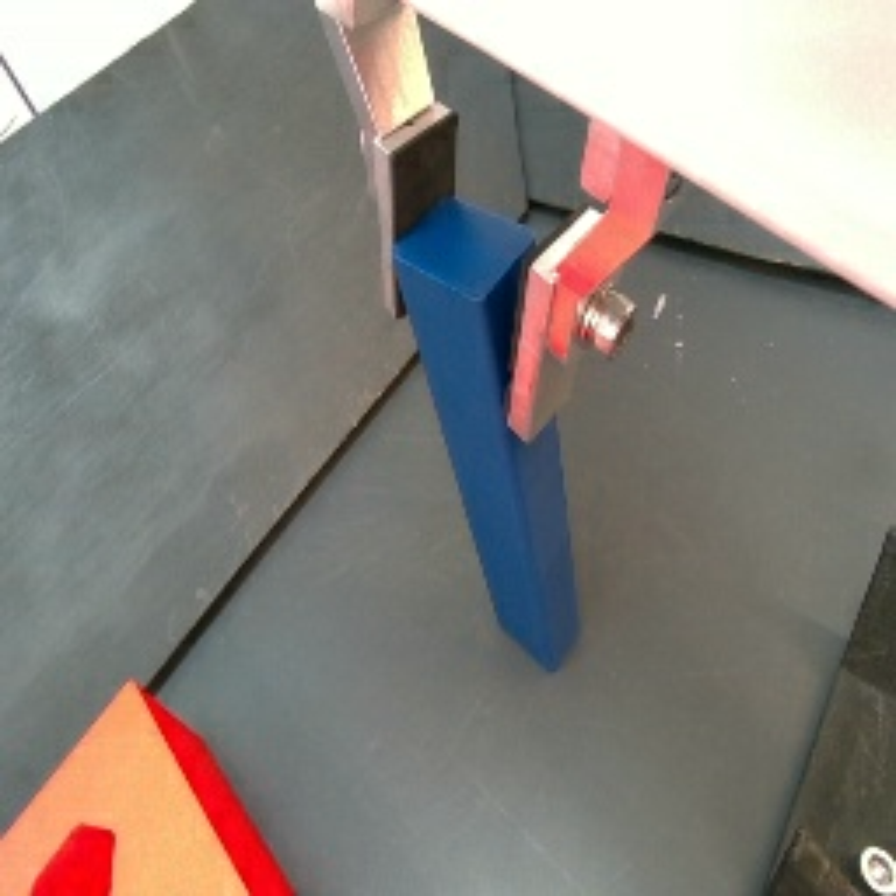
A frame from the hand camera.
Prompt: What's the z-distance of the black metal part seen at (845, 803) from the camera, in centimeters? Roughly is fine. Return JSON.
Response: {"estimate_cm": 17}

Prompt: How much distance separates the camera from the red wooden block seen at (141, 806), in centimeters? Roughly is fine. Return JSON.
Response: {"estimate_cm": 19}

